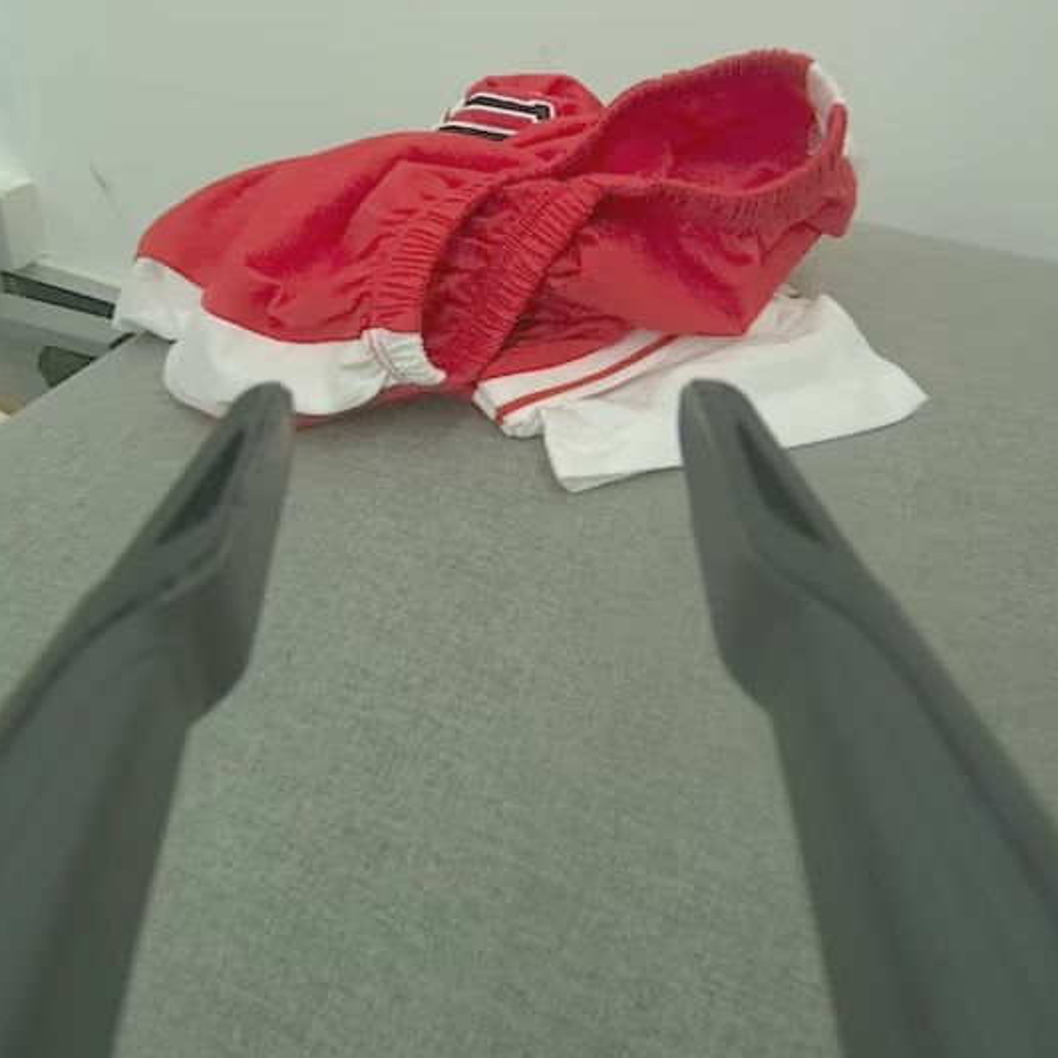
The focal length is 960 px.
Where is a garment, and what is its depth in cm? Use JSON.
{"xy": [528, 253], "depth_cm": 30.9}
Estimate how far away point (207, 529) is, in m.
0.085
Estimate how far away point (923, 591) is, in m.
0.262
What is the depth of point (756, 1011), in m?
0.185
